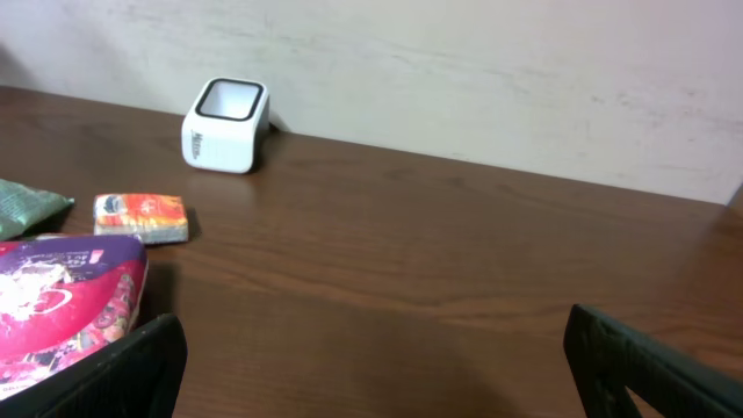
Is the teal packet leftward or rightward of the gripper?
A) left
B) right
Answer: A
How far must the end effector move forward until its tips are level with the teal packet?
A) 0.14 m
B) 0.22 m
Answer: B
